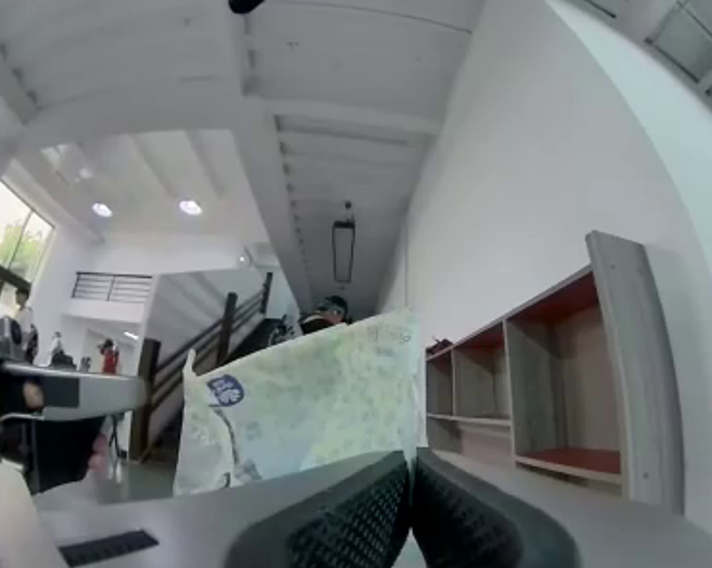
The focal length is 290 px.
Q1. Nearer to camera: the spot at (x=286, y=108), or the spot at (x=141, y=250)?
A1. The spot at (x=286, y=108).

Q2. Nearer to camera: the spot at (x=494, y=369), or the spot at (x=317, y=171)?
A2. The spot at (x=494, y=369).

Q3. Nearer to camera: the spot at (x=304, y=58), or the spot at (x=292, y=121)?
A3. The spot at (x=304, y=58).

